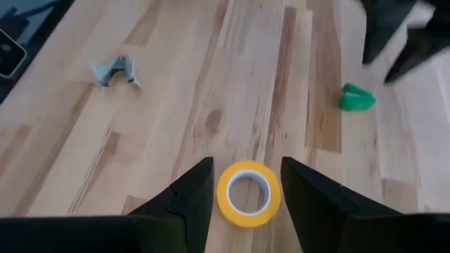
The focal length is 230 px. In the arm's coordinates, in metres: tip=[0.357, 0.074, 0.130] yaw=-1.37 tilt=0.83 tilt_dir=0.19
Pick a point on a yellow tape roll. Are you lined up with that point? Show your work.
Yellow tape roll: at (247, 193)
Spot straight below the gripper: (237, 207)
Offset right in the image ≈ 0.012 m
Offset up in the image ≈ 0.014 m
Image right, in the arm's axes = (cos(yaw), sin(yaw)) = (cos(-1.37), sin(-1.37)) = (0.199, -0.980)
Image up, in the arm's axes = (-sin(yaw), cos(yaw)) = (0.980, 0.199)
Move = offset right × image right + offset up × image up = 0.012 × (0.199, -0.980) + 0.014 × (0.980, 0.199) = (0.016, -0.009) m
New position = tip + move = (0.357, 0.074) + (0.016, -0.009) = (0.373, 0.065) m
Distance to move = √(0.016² + (-0.009)²) = 0.018 m
Lined up (within 0.02 m)? 0.018 < 0.02, so yes
